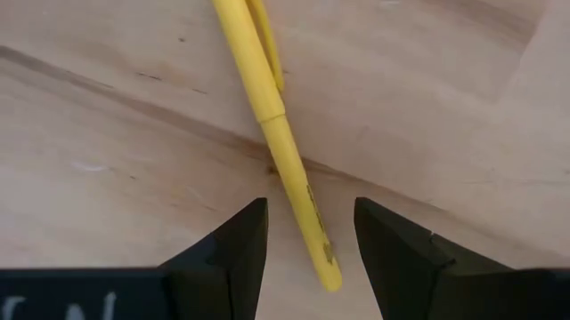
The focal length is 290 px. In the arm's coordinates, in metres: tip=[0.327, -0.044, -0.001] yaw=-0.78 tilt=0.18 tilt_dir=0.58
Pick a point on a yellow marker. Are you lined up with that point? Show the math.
Yellow marker: at (256, 65)
Going straight down, the gripper lands at: (312, 208)
Gap right in the picture ≈ -0.021 m
Gap up in the picture ≈ 0.055 m
Picture right, in the arm's axes = (cos(yaw), sin(yaw)) = (cos(-0.78), sin(-0.78)) = (0.711, -0.703)
Picture up, in the arm's axes = (-sin(yaw), cos(yaw)) = (0.703, 0.711)
Move = gap right × picture right + gap up × picture up = -0.021 × (0.711, -0.703) + 0.055 × (0.703, 0.711) = (0.024, 0.054) m
New position = tip + move = (0.327, -0.044) + (0.024, 0.054) = (0.351, 0.010) m
Length of the move = √(0.024² + 0.054²) = 0.059 m
Lined up (within 0.02 m)? 0.059 ≥ 0.02, so no
